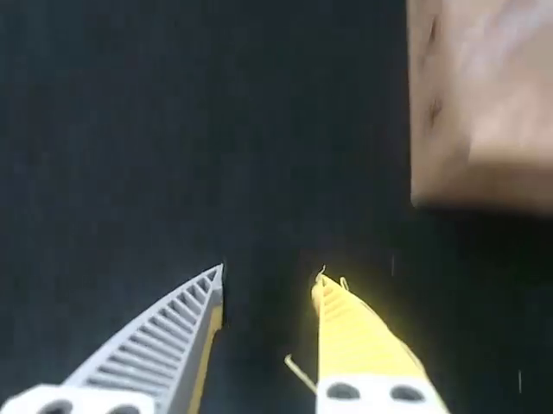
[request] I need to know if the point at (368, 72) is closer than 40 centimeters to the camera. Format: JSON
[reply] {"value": true}
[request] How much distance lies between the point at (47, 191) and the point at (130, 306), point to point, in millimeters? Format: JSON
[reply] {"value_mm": 61}
